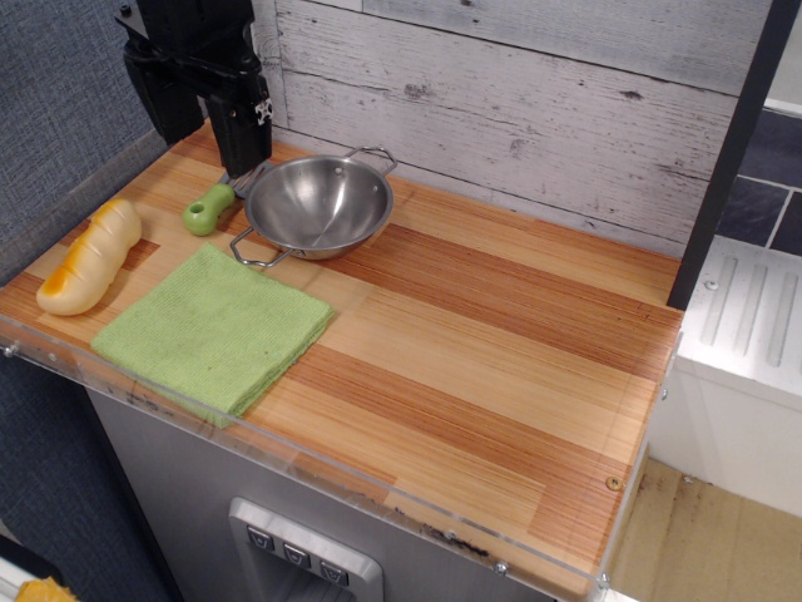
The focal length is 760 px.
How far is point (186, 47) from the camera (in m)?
0.357
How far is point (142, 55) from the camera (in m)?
0.392
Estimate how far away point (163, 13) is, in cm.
34.6
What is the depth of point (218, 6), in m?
0.361
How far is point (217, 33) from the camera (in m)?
0.367
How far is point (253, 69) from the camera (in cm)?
34.6
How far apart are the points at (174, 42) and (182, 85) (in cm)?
3.7
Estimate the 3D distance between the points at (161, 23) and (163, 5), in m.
0.012
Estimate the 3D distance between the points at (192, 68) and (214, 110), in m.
0.038
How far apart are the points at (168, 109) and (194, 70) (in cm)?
4.0
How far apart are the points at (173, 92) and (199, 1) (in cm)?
7.2
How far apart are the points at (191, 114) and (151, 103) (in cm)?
2.8
